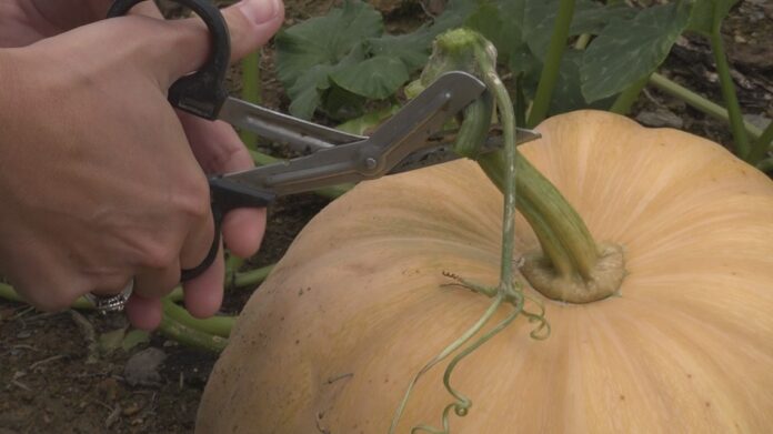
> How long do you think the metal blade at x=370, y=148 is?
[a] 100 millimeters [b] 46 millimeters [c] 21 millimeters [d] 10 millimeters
[a] 100 millimeters
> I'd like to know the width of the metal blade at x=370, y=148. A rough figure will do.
15 millimeters
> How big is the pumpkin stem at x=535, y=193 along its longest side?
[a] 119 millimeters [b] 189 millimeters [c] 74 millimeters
[a] 119 millimeters
